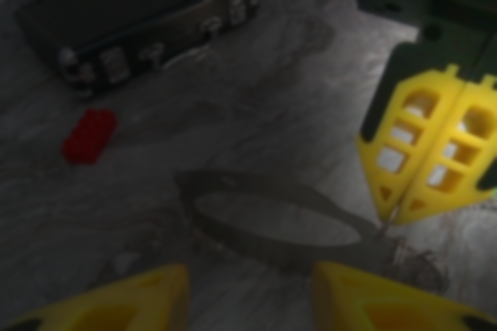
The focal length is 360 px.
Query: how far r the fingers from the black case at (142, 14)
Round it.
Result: 43 cm
